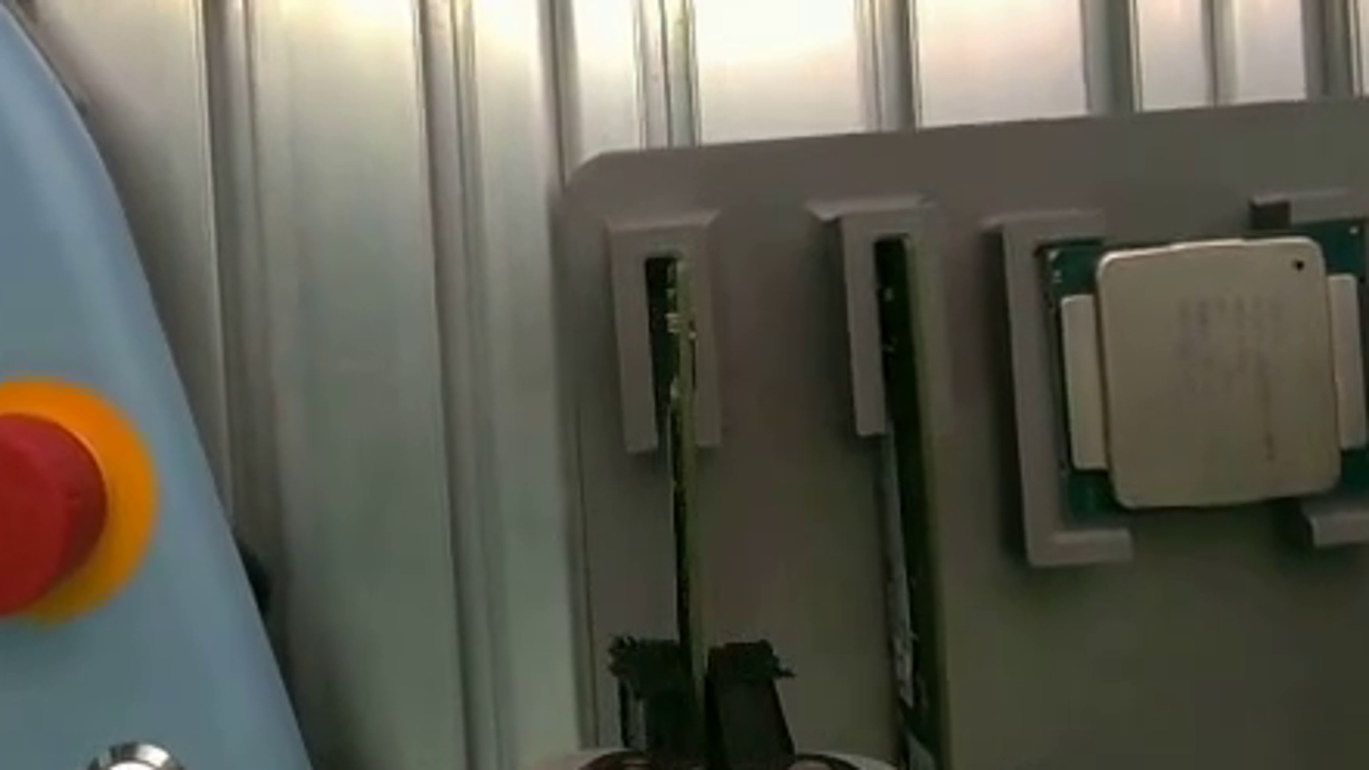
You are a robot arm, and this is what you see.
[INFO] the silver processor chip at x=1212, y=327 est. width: 4 centimetres.
